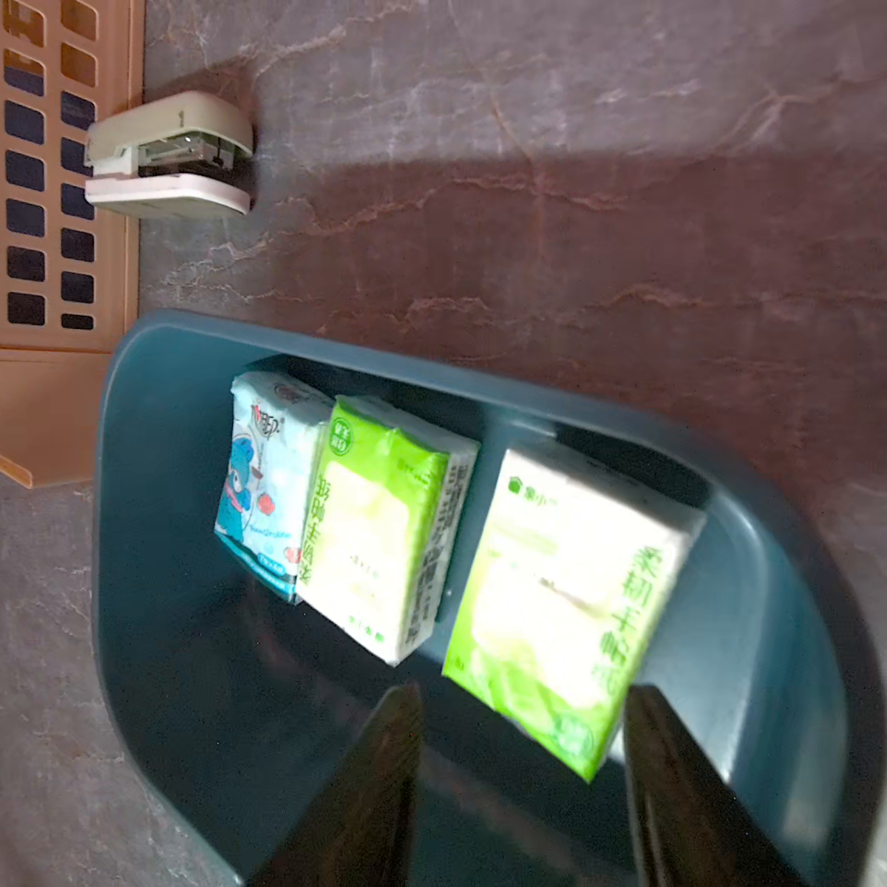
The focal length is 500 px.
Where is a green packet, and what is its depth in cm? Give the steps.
Pixel: (585, 543)
Edges: (509, 717), (611, 471)
Size in pixels = √((611 − 509)² + (717 − 471)²) = 266 px
True size ≈ 7.4 cm
Depth = focal length × true size ÷ size in pixels = 500 × 7.4 ÷ 266 = 13.9 cm
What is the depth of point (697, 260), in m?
0.143
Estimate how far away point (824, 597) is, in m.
0.076
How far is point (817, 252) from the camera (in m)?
0.129
